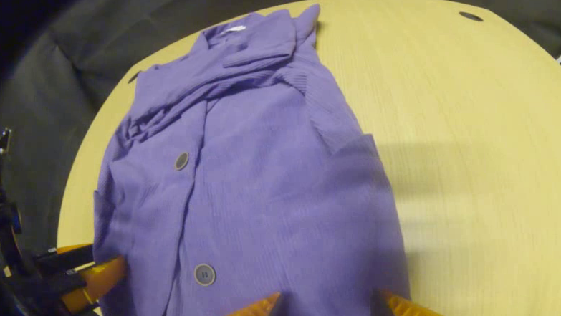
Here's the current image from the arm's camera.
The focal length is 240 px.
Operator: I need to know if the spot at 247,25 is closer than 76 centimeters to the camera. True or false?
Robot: true
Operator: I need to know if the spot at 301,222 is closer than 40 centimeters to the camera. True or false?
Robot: true
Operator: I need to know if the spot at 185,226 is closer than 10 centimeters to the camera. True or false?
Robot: false
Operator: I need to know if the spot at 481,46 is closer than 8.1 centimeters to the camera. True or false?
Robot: false
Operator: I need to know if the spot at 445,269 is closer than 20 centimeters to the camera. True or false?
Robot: true
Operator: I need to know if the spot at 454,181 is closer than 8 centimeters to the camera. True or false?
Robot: false
